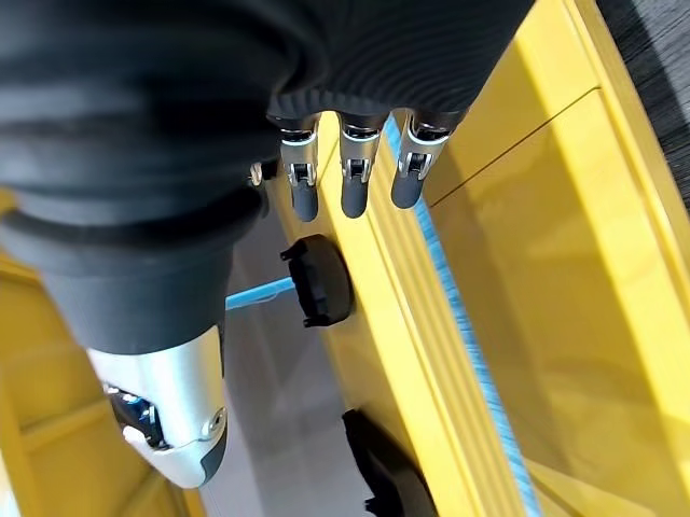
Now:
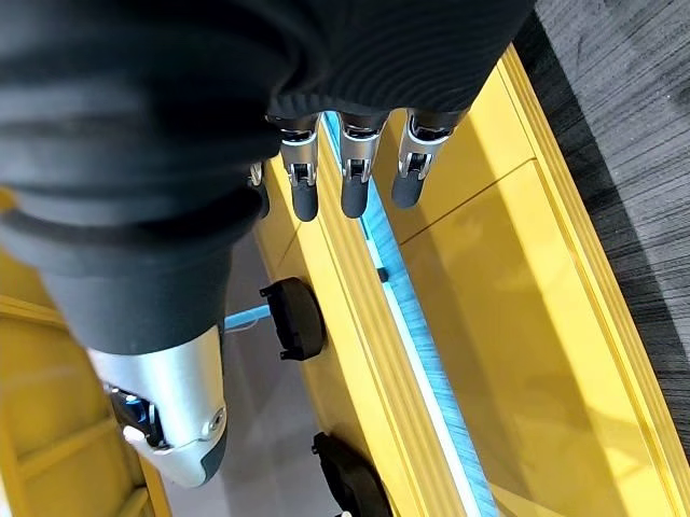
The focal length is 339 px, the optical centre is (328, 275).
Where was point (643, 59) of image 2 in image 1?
out of view
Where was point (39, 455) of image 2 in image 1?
[46, 426]
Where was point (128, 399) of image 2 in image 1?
on the gripper
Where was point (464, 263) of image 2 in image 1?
[505, 222]
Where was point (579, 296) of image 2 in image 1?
[650, 252]
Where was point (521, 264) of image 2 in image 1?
[576, 218]
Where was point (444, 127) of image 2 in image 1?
on the gripper
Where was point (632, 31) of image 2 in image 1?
out of view
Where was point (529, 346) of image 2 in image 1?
[582, 313]
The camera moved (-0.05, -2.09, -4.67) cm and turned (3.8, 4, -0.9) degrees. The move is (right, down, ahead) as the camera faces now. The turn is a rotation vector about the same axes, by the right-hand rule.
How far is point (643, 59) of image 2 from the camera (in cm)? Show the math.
Same point in image 1: out of view, so can't triangulate
Depth by eye ≈ 45.9 cm
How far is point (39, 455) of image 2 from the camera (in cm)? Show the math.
Same point in image 1: (46, 426)
Lens distortion: small
With the camera's turn undone = (46, 426) rotated by (-3.8, -4, 0.9) degrees = (-10, 460)
Disparity in x = -10 - 39 = -49 px
Pixels from centre = -10 - 328 = -338 px
Depth = (focal length × move right - pixels from centre × move ahead) / disparity = (339 × (-0.05) - (-338) × (-4.67)) / (-49) = (-16.95 - 1578.46) / (-49) = -1595.41 / (-49) = 32.6 cm
